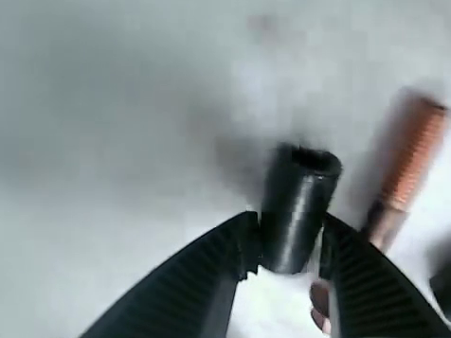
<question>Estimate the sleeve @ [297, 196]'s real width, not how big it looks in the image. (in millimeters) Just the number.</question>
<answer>18</answer>
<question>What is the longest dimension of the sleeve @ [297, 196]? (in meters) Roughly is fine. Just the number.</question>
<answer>0.04</answer>
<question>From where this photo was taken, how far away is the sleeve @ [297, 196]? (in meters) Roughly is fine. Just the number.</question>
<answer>0.11</answer>
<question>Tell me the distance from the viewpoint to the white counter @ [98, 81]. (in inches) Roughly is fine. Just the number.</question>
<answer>4</answer>
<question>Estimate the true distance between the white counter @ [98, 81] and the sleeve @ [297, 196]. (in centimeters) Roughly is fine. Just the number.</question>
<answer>6</answer>
